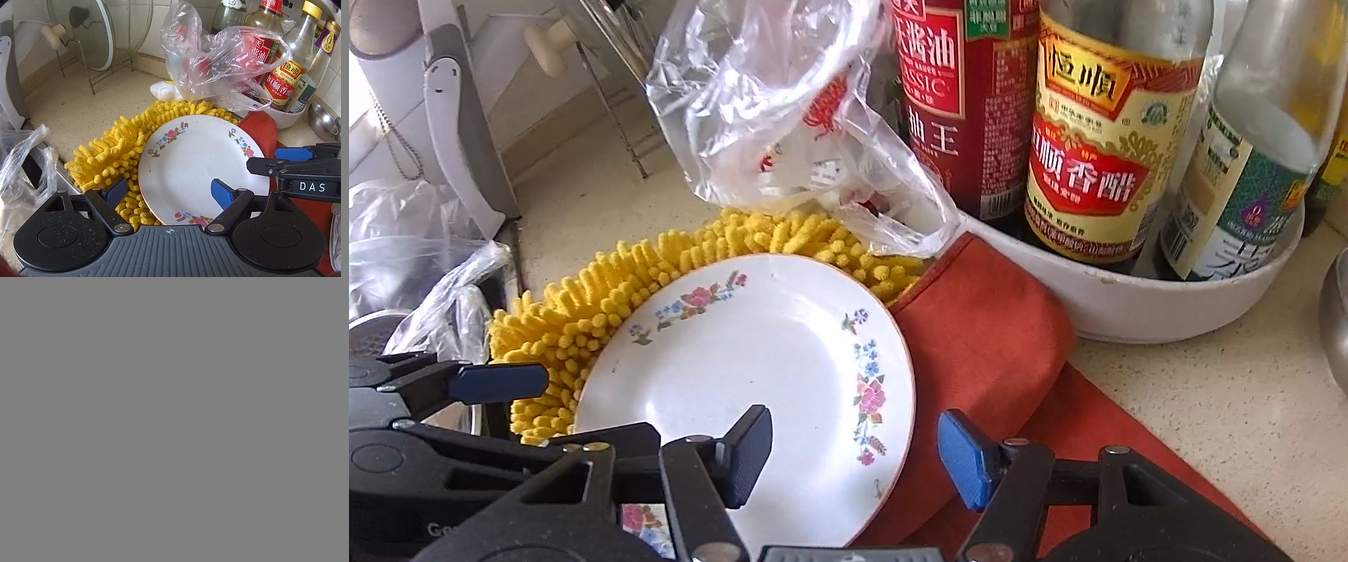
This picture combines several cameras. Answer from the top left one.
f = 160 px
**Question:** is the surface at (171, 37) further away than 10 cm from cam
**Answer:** Yes

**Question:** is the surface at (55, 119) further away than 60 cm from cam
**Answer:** No

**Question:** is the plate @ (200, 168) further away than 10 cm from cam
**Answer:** Yes

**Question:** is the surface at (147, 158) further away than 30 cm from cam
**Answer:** No

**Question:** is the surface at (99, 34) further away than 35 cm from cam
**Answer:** No

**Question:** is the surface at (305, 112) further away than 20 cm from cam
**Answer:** Yes

